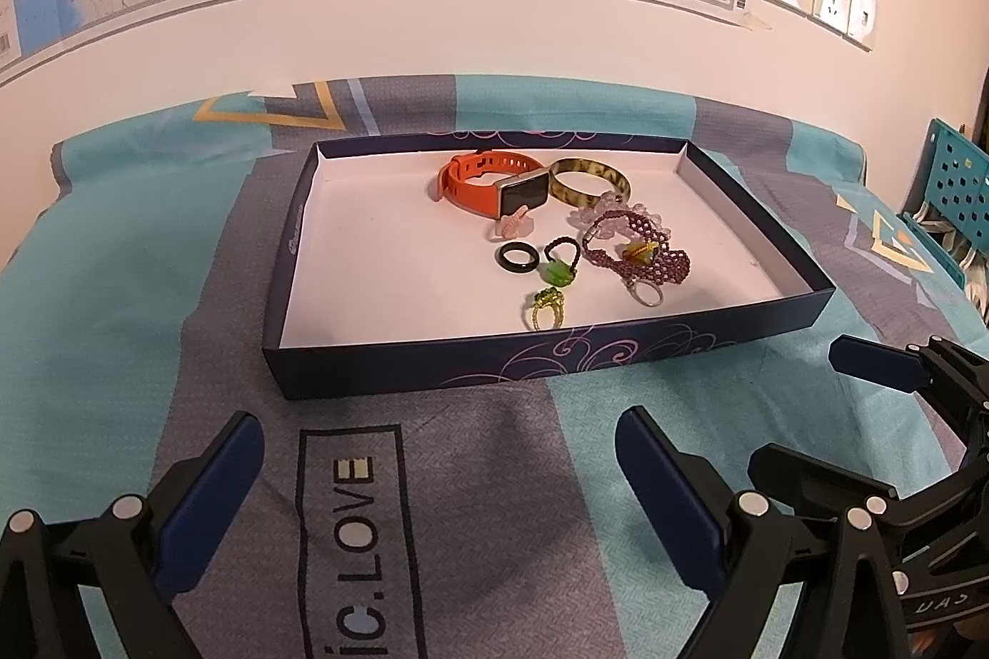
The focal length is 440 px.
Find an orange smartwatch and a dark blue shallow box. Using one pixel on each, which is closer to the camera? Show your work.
Orange smartwatch: pixel (495, 200), depth ≈ 25.3 cm
Dark blue shallow box: pixel (333, 368), depth ≈ 15.8 cm
Compare the depths: 15.8 < 25.3
Closer to the camera: dark blue shallow box
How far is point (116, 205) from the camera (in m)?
0.296
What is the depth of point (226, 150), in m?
0.361
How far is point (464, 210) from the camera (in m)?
0.269
